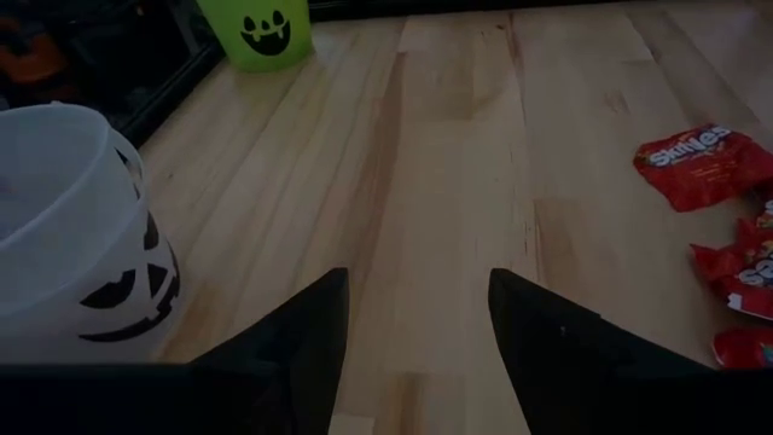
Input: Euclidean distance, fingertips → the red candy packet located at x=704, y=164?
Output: About 27.8 centimeters
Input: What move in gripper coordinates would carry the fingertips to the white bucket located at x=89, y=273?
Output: 15.3 centimeters to the left, 3.1 centimeters down and 6.8 centimeters forward
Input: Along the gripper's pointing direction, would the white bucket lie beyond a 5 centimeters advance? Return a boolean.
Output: True
